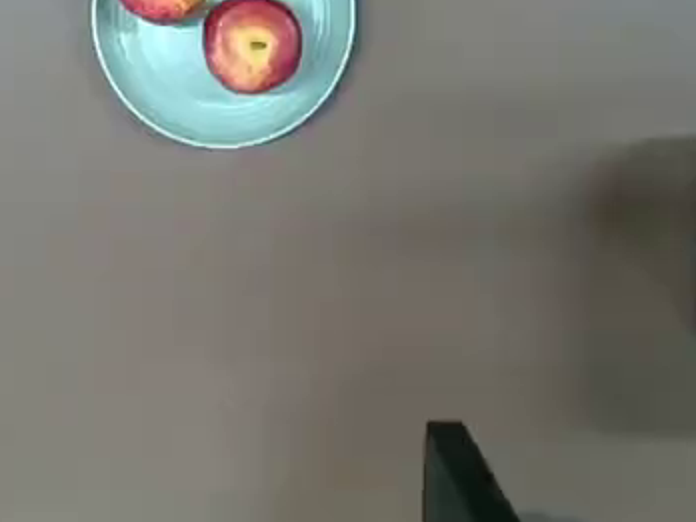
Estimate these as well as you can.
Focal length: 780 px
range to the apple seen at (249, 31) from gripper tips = 0.422 m
